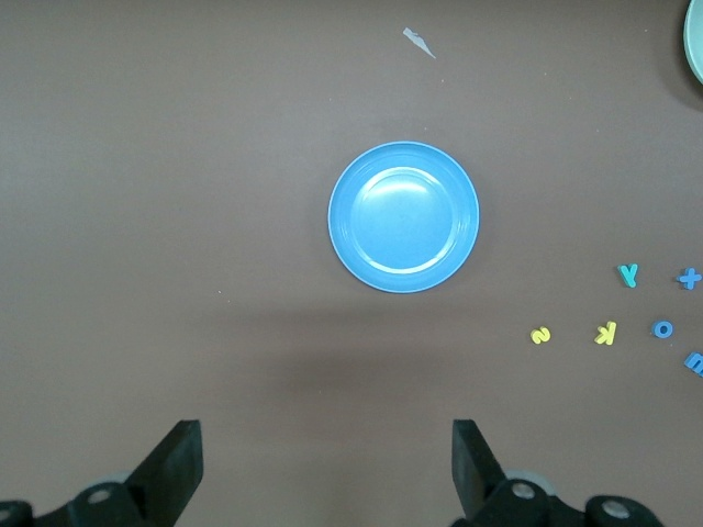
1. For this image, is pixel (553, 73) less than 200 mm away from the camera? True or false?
False
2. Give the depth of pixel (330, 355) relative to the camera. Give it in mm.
Approximately 601 mm.
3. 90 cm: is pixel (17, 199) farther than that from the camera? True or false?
False
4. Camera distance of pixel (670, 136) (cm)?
Around 56.3 cm.
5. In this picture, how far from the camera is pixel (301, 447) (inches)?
The camera is 24.3 in from pixel (301, 447).
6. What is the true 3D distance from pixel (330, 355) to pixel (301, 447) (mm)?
Close to 146 mm.
